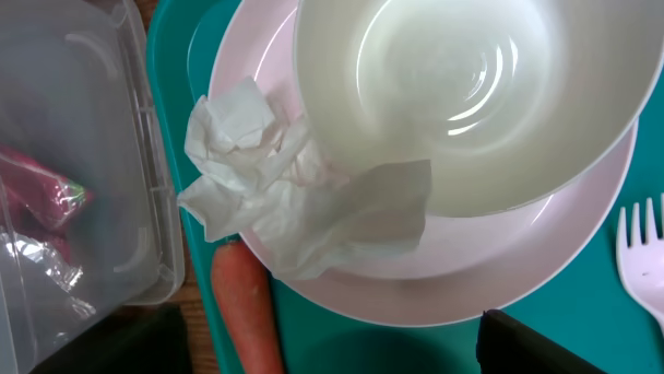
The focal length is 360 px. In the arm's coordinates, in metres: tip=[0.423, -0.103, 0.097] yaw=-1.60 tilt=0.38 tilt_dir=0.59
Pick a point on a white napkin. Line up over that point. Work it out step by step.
White napkin: at (330, 220)
Spot straight below the gripper: (355, 272)
Error right in the image ≈ -0.010 m
Error up in the image ≈ 0.020 m
Image right, in the arm's axes = (cos(yaw), sin(yaw)) = (cos(-1.60), sin(-1.60)) = (-0.029, -1.000)
Image up, in the arm's axes = (-sin(yaw), cos(yaw)) = (1.000, -0.029)
Move = error right · image right + error up · image up = -0.010 · (-0.029, -1.000) + 0.020 · (1.000, -0.029) = (0.020, 0.009) m
Goal = tip + move = (0.423, -0.103) + (0.020, 0.009) = (0.443, -0.094) m
Length of the move = √(0.020² + 0.009²) = 0.022 m
Lined up already (within 0.02 m)? 0.022 ≥ 0.02, so no
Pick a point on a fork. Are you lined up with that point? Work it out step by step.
Fork: at (649, 258)
Spot straight below the gripper: (355, 272)
Error right in the image ≈ 0.122 m
Error up in the image ≈ 0.000 m
Image right, in the arm's axes = (cos(yaw), sin(yaw)) = (cos(-1.60), sin(-1.60)) = (-0.029, -1.000)
Image up, in the arm's axes = (-sin(yaw), cos(yaw)) = (1.000, -0.029)
Move = error right · image right + error up · image up = 0.122 · (-0.029, -1.000) + 0.000 · (1.000, -0.029) = (-0.004, -0.122) m
Goal = tip + move = (0.423, -0.103) + (-0.004, -0.122) = (0.419, -0.225) m
Length of the move = √((-0.004)² + (-0.122)²) = 0.122 m
Lined up (within 0.02 m)? 0.122 ≥ 0.02, so no
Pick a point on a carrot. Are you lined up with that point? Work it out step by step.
Carrot: at (238, 273)
Spot straight below the gripper: (355, 272)
Error right in the image ≈ -0.068 m
Error up in the image ≈ -0.021 m
Image right, in the arm's axes = (cos(yaw), sin(yaw)) = (cos(-1.60), sin(-1.60)) = (-0.029, -1.000)
Image up, in the arm's axes = (-sin(yaw), cos(yaw)) = (1.000, -0.029)
Move = error right · image right + error up · image up = -0.068 · (-0.029, -1.000) + (-0.021) · (1.000, -0.029) = (-0.019, 0.069) m
Goal = tip + move = (0.423, -0.103) + (-0.019, 0.069) = (0.404, -0.034) m
Length of the move = √((-0.019)² + 0.069²) = 0.072 m
Lined up (within 0.02 m)? 0.072 ≥ 0.02, so no
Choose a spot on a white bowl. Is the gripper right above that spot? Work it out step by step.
White bowl: at (498, 88)
Spot straight below the gripper: (355, 272)
Error right in the image ≈ 0.055 m
Error up in the image ≈ 0.074 m
Image right, in the arm's axes = (cos(yaw), sin(yaw)) = (cos(-1.60), sin(-1.60)) = (-0.029, -1.000)
Image up, in the arm's axes = (-sin(yaw), cos(yaw)) = (1.000, -0.029)
Move = error right · image right + error up · image up = 0.055 · (-0.029, -1.000) + 0.074 · (1.000, -0.029) = (0.072, -0.057) m
Goal = tip + move = (0.423, -0.103) + (0.072, -0.057) = (0.495, -0.160) m
Length of the move = √(0.072² + (-0.057)²) = 0.092 m
Lined up (within 0.02 m)? 0.092 ≥ 0.02, so no
